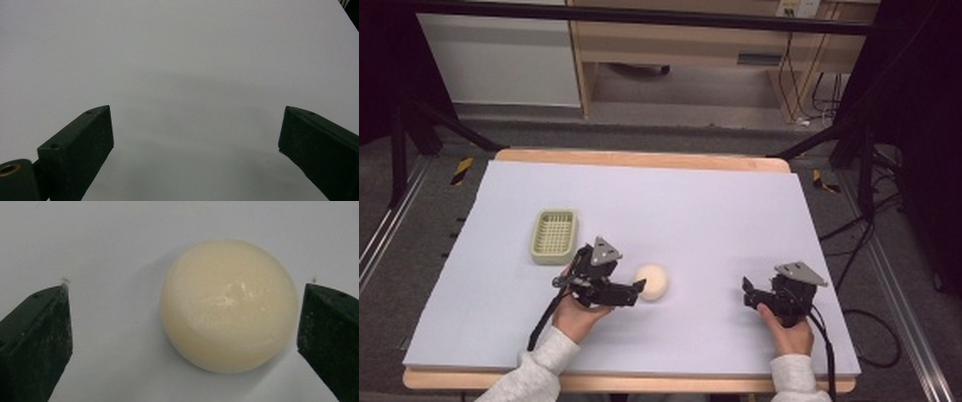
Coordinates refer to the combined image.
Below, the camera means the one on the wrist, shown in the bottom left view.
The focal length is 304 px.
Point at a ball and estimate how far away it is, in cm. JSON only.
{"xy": [228, 305], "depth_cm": 13.9}
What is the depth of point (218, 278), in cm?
14.6
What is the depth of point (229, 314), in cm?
13.7
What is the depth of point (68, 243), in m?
0.196
